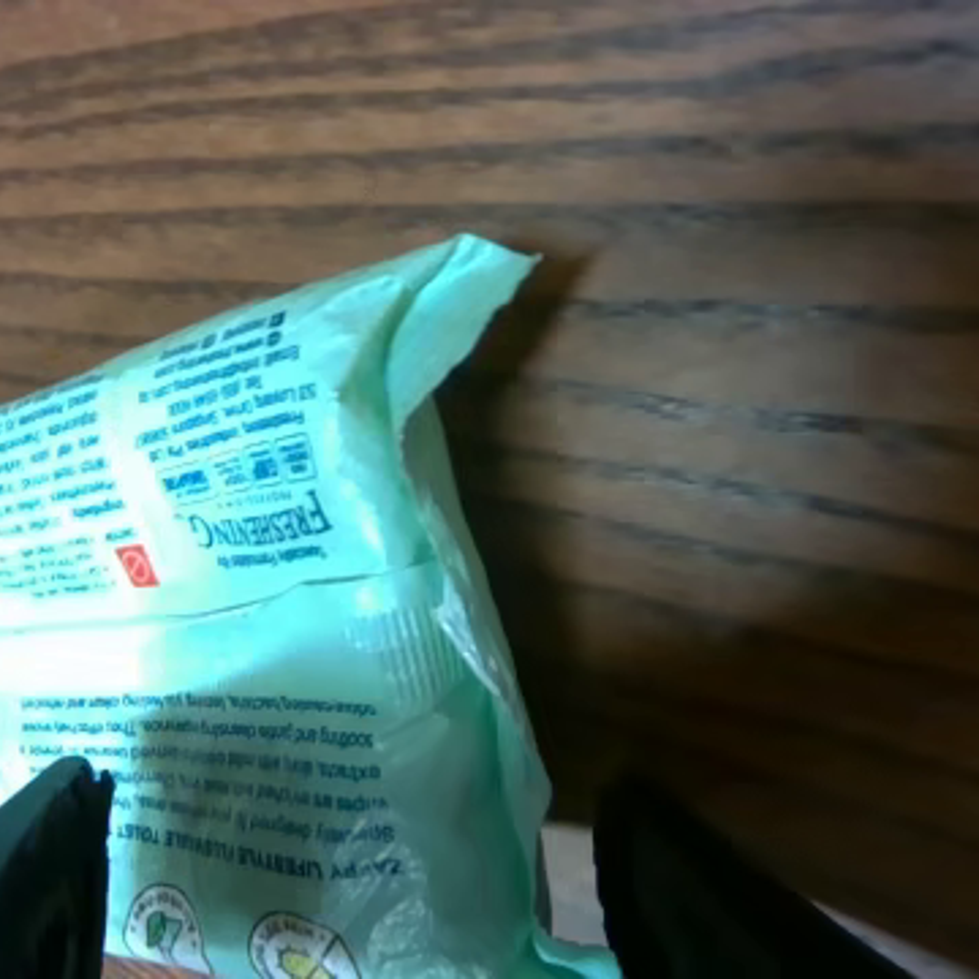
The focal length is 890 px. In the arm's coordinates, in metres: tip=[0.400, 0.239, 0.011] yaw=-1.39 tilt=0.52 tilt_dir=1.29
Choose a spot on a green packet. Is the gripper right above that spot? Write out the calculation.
Green packet: at (161, 575)
Spot straight below the gripper: (373, 809)
Gap right in the picture ≈ -0.021 m
Gap up in the picture ≈ 0.025 m
Picture right, in the arm's axes = (cos(yaw), sin(yaw)) = (cos(-1.39), sin(-1.39)) = (0.180, -0.984)
Picture up, in the arm's axes = (-sin(yaw), cos(yaw)) = (0.984, 0.180)
Move = gap right * picture right + gap up * picture up = -0.021 * (0.180, -0.984) + 0.025 * (0.984, 0.180) = (0.021, 0.025) m
New position = tip + move = (0.400, 0.239) + (0.021, 0.025) = (0.421, 0.264) m
Distance to move = sqrt(0.021^2 + 0.025^2) = 0.033 m
Lined up (within 0.02 m)? 0.033 >= 0.02, so no
